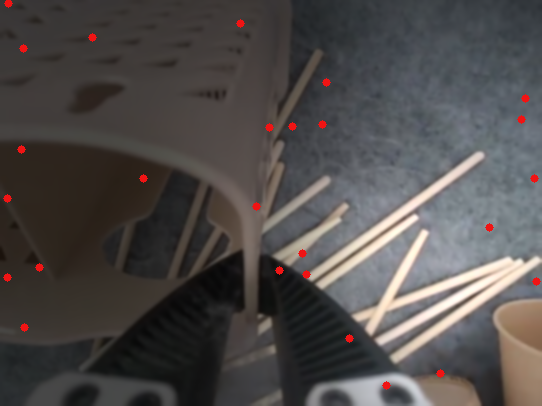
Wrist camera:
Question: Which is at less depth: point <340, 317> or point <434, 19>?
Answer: point <340, 317>

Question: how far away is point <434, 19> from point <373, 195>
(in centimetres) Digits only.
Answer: 11.0

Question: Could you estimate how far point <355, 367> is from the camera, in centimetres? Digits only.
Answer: 8.3

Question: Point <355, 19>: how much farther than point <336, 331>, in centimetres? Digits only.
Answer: 13.5

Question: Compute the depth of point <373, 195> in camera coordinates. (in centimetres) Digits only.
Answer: 23.5

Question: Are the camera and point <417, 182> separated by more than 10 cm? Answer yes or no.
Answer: yes

